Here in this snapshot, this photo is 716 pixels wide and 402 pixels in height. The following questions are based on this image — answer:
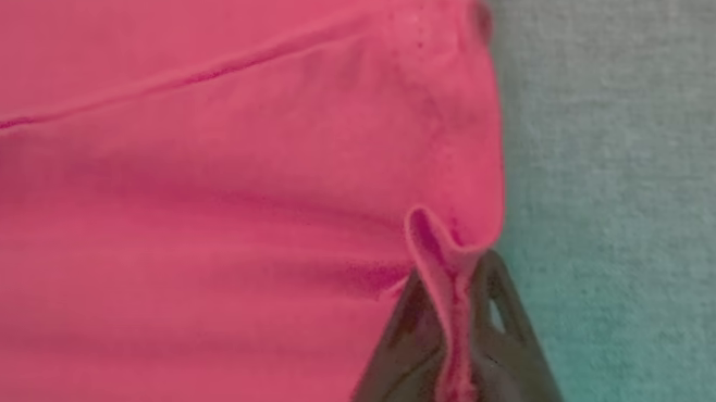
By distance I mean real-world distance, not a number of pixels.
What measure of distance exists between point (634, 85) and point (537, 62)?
0.078 feet

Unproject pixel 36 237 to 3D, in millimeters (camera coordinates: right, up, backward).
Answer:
(-73, -9, -136)

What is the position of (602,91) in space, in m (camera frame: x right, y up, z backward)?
(0.058, 0.026, -0.121)

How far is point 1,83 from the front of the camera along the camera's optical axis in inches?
5.93

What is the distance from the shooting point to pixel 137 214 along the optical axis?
13.4 cm

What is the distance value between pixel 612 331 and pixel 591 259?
17mm

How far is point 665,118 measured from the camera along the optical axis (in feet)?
0.382

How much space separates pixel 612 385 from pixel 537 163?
53 millimetres

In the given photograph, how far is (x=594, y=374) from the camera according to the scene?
11.1cm

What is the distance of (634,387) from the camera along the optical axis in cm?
10.9

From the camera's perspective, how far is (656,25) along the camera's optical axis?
121 mm

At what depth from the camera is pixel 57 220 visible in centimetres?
13.7

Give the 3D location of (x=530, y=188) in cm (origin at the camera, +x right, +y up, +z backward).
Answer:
(4.0, 0.3, -12.0)

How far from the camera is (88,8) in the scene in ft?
0.494

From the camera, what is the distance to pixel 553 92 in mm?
123

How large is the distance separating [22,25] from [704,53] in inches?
6.75

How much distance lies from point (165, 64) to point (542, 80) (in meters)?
0.092

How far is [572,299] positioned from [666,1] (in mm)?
77
